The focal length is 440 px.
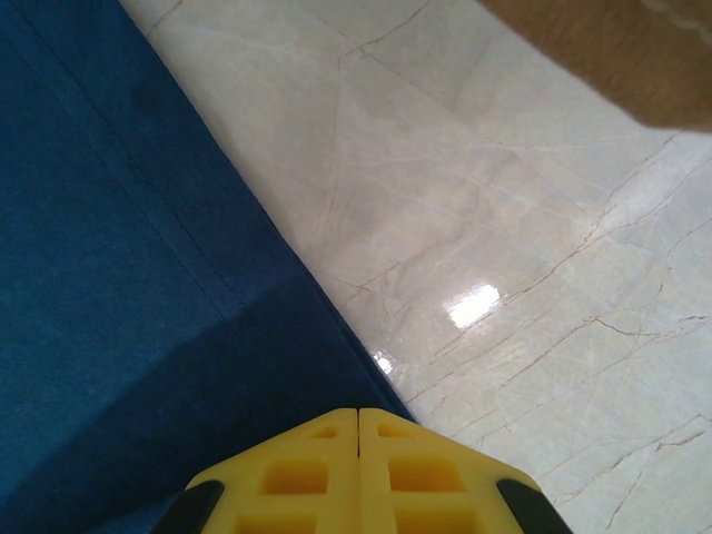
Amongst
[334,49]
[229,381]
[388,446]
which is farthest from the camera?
[229,381]

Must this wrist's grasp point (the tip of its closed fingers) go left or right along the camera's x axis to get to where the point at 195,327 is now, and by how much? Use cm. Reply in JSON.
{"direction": "left", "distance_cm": 4.5}

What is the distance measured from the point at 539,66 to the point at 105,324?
0.135 meters

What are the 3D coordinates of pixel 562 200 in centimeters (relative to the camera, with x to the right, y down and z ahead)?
(6.2, -2.0, 12.8)

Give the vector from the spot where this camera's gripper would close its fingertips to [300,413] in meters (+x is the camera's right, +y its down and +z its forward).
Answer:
(-0.017, 0.010, 0.043)

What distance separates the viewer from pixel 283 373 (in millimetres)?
130

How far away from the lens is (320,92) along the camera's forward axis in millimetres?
109

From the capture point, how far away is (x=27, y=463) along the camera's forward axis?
12.7 cm

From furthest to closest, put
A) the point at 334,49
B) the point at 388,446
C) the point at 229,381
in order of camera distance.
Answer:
the point at 229,381, the point at 334,49, the point at 388,446

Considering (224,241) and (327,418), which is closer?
(327,418)

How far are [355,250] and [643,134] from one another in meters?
0.090

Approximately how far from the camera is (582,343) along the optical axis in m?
0.147

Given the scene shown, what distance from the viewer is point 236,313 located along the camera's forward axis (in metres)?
0.122

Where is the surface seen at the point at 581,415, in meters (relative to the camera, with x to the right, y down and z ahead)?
(0.084, 0.053, 0.157)

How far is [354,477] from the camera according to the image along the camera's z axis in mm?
64

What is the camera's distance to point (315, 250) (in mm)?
122

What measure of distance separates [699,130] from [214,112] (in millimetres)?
138

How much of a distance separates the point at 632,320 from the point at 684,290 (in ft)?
0.066

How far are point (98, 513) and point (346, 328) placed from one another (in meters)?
0.098

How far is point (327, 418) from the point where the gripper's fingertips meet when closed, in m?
0.012

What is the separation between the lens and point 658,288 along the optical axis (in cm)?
14.4

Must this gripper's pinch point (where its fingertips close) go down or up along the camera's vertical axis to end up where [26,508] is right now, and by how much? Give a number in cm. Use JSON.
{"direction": "down", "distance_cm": 3.8}

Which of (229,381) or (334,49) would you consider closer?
(334,49)

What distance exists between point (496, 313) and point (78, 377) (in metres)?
0.124

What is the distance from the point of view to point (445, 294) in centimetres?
13.2

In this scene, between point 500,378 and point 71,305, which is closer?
point 71,305

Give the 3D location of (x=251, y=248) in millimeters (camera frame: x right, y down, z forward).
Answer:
(-26, -5, 117)
